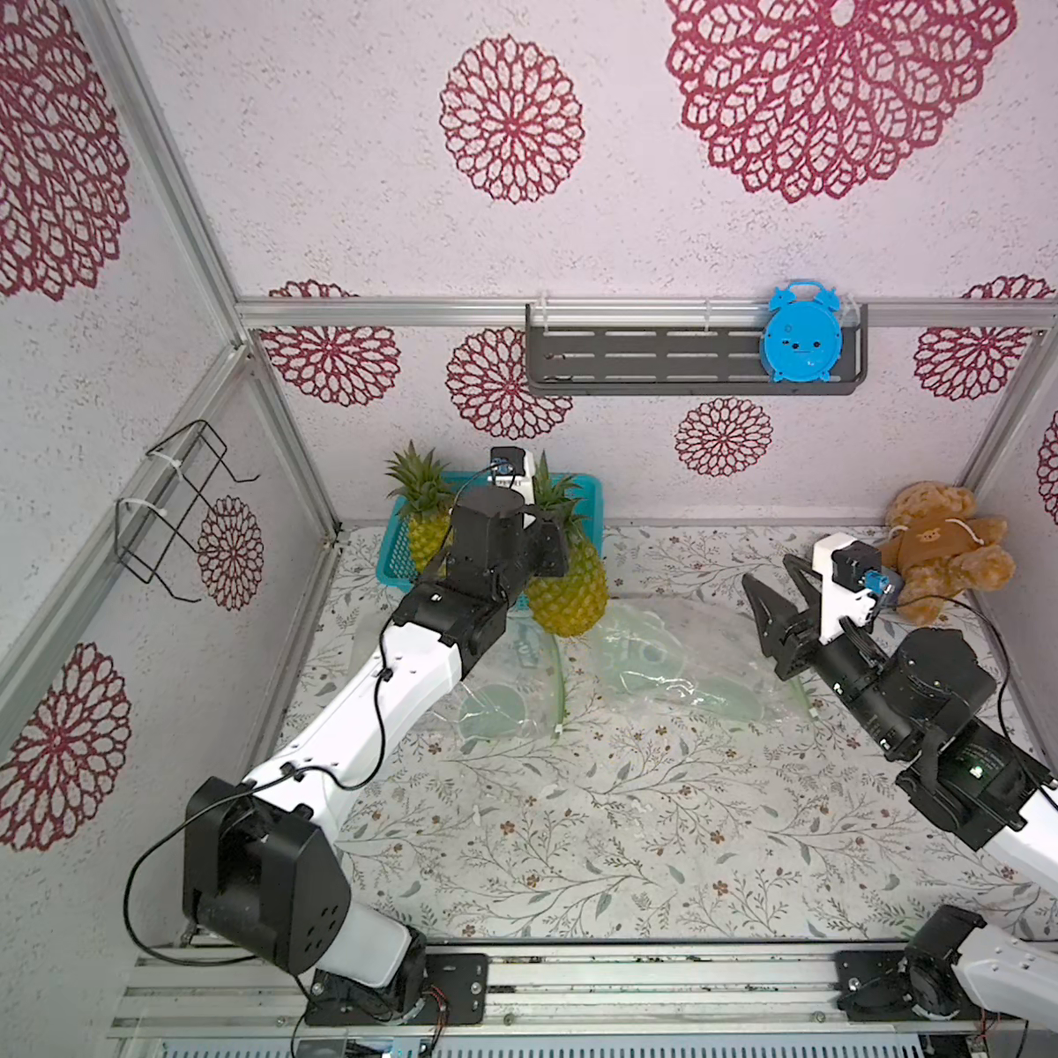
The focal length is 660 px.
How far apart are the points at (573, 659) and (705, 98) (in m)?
0.762
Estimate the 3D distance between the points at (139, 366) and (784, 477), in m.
0.983
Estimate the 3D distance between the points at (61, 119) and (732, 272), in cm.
77.5
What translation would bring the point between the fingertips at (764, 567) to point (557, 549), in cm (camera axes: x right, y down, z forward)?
-21.0, -2.1, 6.3
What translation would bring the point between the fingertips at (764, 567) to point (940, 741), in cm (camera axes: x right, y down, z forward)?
9.7, 13.7, -15.3
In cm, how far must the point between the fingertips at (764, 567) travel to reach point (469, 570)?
28.6
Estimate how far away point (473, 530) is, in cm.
57.9
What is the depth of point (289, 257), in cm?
89.9
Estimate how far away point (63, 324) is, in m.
0.668
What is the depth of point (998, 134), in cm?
79.4
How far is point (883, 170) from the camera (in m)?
0.822
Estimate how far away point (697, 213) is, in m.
0.861
